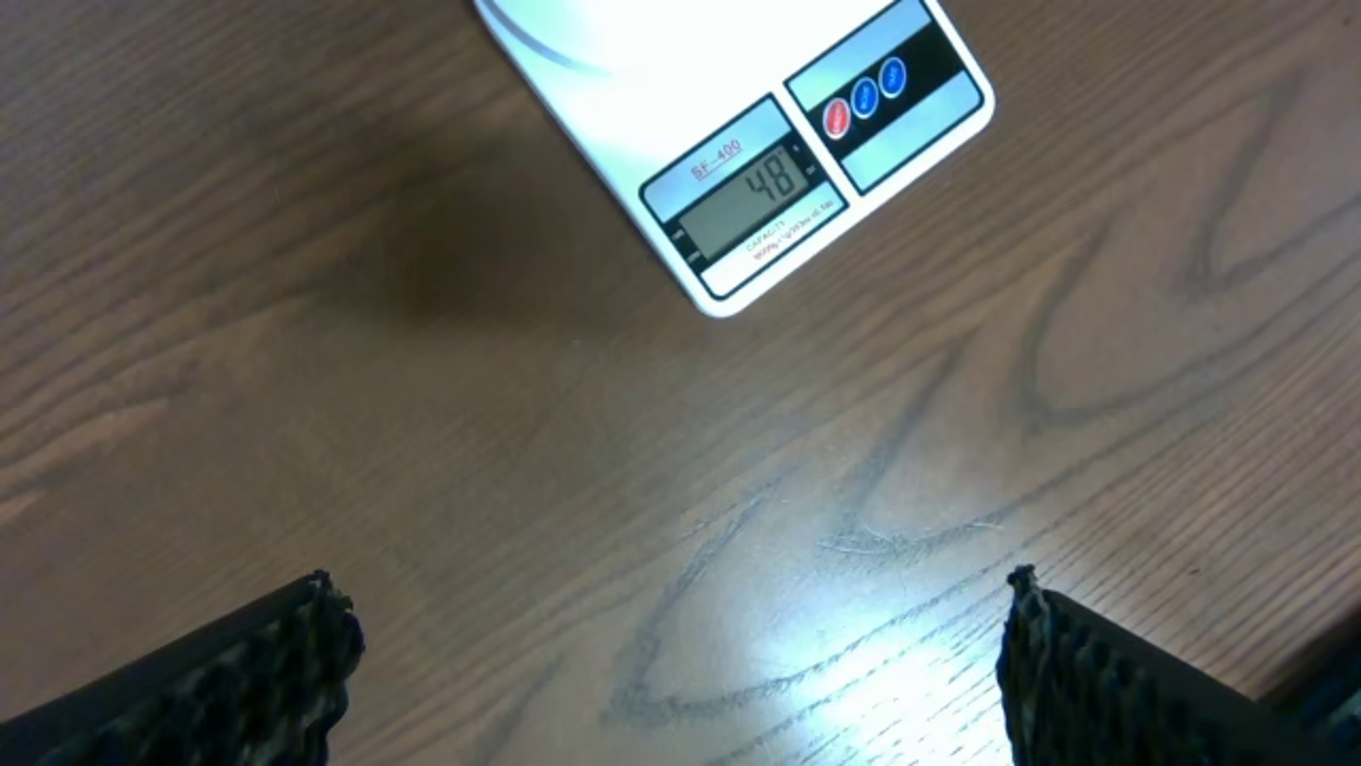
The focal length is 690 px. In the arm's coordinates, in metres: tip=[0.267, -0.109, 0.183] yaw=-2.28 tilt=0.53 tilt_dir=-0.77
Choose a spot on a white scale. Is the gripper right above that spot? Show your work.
White scale: at (758, 113)
Where the gripper would land: (665, 501)
Offset right in the picture ~ 0.034 m
Offset up in the picture ~ 0.153 m
Picture right, in the arm's axes = (cos(yaw), sin(yaw)) = (cos(-2.28), sin(-2.28)) = (-0.651, -0.759)
Picture up, in the arm's axes = (-sin(yaw), cos(yaw)) = (0.759, -0.651)
Move = offset right * picture right + offset up * picture up = 0.034 * (-0.651, -0.759) + 0.153 * (0.759, -0.651) = (0.094, -0.125) m
Goal = tip + move = (0.267, -0.109) + (0.094, -0.125) = (0.361, -0.234) m
Distance to move = sqrt(0.094**2 + (-0.125)**2) = 0.156 m
Lined up (within 0.02 m)? 0.156 >= 0.02, so no
